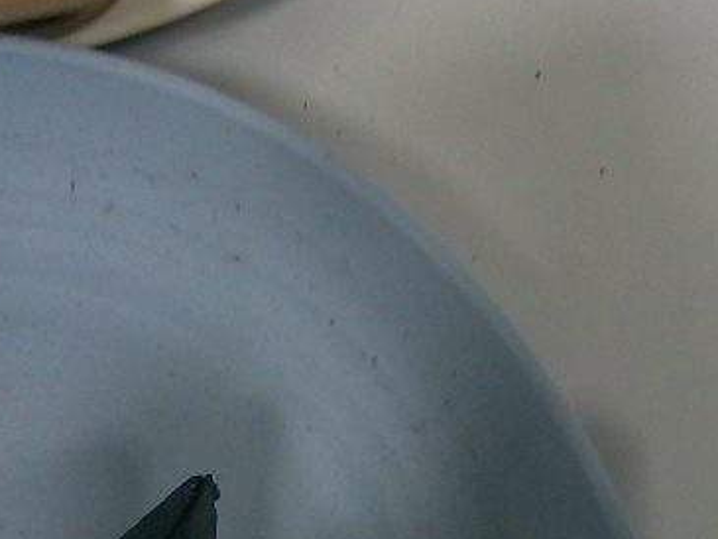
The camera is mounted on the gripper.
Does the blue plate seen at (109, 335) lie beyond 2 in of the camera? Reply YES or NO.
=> YES.
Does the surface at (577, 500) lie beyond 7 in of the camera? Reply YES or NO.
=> NO.
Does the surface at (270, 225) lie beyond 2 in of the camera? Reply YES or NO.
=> YES.
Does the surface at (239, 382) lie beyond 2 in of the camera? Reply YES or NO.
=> YES.
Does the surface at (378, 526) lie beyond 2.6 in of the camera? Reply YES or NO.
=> YES.
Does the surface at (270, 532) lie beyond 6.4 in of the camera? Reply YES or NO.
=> NO.
